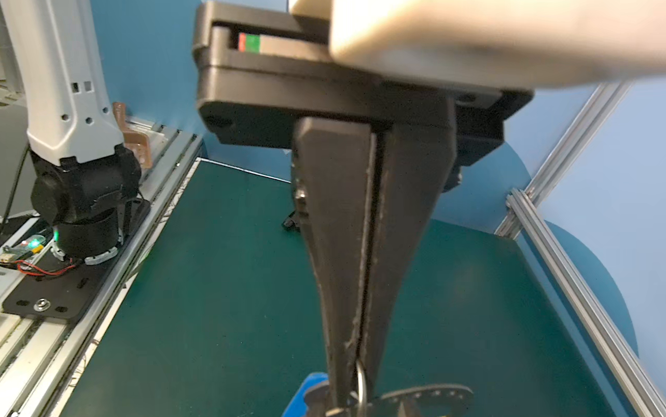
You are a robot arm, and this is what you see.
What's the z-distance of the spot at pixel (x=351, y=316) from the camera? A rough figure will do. About 11 cm
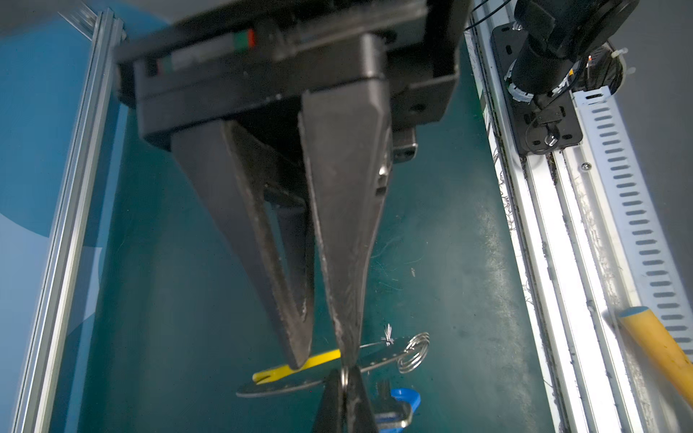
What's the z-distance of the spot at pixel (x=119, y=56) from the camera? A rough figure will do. About 7 cm
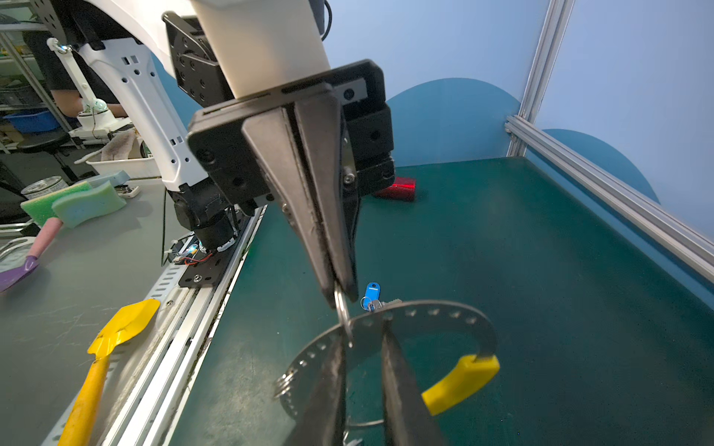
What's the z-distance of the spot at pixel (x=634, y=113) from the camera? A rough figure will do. About 45 cm
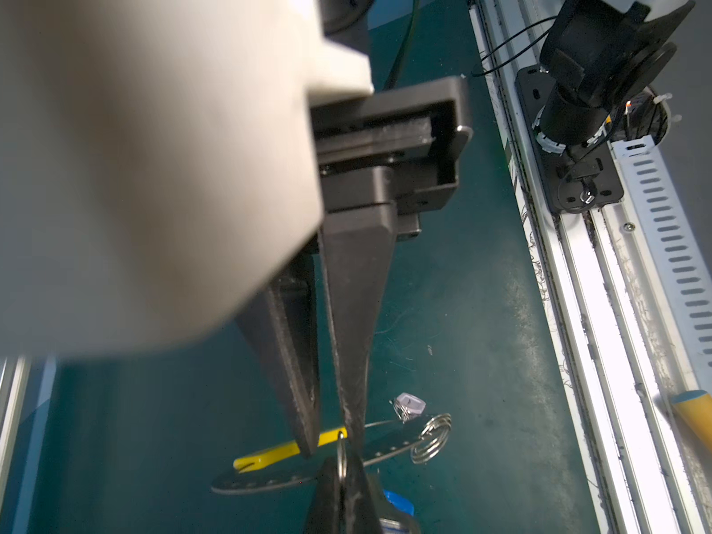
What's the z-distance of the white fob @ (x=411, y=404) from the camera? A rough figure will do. About 33 cm
